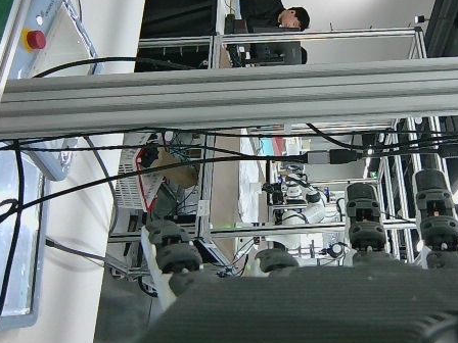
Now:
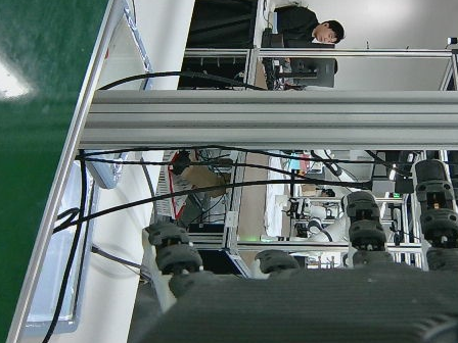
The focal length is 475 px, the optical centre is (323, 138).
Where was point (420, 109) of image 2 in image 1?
[348, 81]
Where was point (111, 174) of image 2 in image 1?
[59, 165]
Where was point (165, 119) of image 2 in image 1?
[94, 105]
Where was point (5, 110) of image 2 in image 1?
out of view
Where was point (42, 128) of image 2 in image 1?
out of view
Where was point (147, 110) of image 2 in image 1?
[77, 96]
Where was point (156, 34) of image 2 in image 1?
[105, 23]
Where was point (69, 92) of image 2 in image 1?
out of view
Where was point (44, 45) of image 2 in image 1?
out of view
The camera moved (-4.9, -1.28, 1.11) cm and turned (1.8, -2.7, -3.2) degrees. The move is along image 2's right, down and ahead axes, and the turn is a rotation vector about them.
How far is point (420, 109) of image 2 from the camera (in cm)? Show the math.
Match in image 1: (348, 81)
Lens distortion: small
Corrected for the turn = (348, 81) rotated by (-1.8, 2.7, 3.2) degrees = (373, 98)
Disparity in x = 373 - 420 = -47 px
Pixels from centre = 373 - 323 = 50 px
Depth = (focal length * move right - pixels from centre * move ahead) / disparity = (475 * (-4.9) - 50 * 1.11) / (-47) = (-2327.5 - 55.5) / (-47) = -2383 / (-47) = 50.7 cm
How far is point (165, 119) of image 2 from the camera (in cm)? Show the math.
Match in image 1: (94, 105)
Lens distortion: small
Corrected for the turn = (94, 105) rotated by (-1.8, 2.7, 3.2) degrees = (123, 109)
Disparity in x = 123 - 165 = -42 px
Pixels from centre = 123 - 323 = -200 px
Depth = (focal length * move right - pixels from centre * move ahead) / disparity = (475 * (-4.9) - (-200) * 1.11) / (-42) = (-2327.5 - (-222)) / (-42) = -2105.5 / (-42) = 50.1 cm
